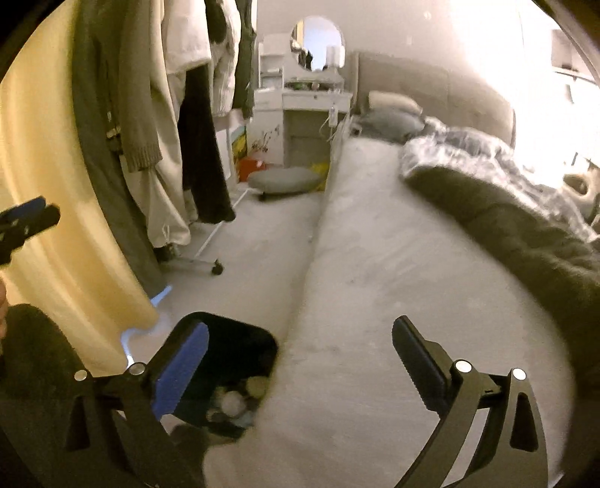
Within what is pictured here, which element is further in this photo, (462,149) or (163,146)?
(462,149)

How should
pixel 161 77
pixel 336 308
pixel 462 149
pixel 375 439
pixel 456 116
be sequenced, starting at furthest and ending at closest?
pixel 456 116 → pixel 462 149 → pixel 161 77 → pixel 336 308 → pixel 375 439

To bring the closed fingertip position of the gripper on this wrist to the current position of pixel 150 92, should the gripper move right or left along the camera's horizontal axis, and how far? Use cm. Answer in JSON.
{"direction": "left", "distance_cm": 31.0}

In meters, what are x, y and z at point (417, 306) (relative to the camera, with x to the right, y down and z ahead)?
(0.146, 0.067, 0.255)

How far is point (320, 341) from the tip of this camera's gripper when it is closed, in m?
0.120

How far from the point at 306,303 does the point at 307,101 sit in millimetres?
1518

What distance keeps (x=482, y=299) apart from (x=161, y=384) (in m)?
0.369

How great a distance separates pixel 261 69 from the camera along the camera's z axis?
4.537 ft

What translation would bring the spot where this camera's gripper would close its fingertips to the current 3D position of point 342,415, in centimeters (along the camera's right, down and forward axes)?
(3.7, 10.7, 3.4)

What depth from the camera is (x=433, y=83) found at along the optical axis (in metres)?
1.137

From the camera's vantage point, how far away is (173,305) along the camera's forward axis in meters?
0.766

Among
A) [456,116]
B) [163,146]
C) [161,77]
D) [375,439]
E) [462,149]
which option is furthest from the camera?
[456,116]

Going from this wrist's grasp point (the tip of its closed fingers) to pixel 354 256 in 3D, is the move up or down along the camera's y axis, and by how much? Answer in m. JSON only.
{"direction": "up", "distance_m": 0.030}

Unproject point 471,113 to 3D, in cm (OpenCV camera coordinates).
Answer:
(132.5, -107.4, 115.4)

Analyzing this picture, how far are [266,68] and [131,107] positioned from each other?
1.601 metres

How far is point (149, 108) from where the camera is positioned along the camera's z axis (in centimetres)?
32.4

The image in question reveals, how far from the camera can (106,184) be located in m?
0.455

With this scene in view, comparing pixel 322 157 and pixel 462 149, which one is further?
pixel 322 157

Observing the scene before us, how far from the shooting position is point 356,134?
1.065 metres

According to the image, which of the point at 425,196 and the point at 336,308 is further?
the point at 425,196

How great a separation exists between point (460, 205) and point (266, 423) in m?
0.497

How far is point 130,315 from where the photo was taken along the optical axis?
0.580m

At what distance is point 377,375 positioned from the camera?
0.191 metres

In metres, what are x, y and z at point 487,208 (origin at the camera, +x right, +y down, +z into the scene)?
(0.364, -0.086, 0.330)

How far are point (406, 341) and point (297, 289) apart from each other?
76.0 centimetres

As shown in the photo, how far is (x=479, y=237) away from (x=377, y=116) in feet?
3.325

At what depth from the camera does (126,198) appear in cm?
53.5
